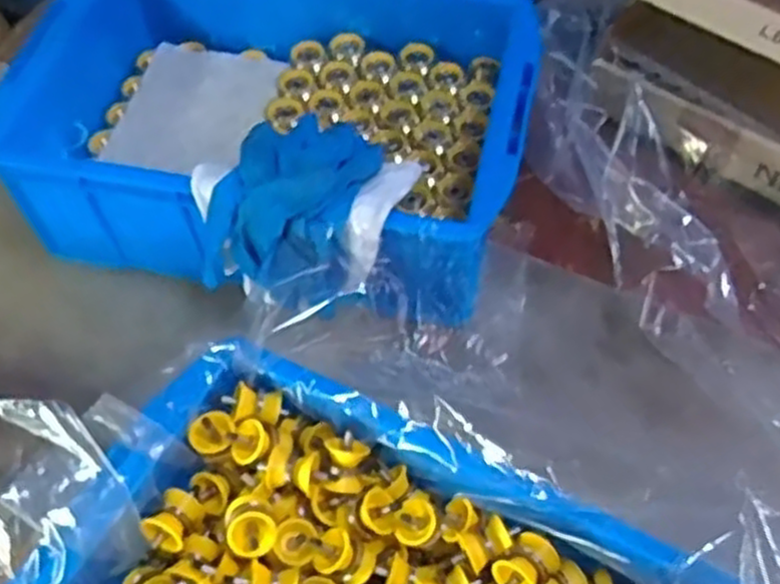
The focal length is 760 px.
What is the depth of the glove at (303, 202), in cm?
49.4
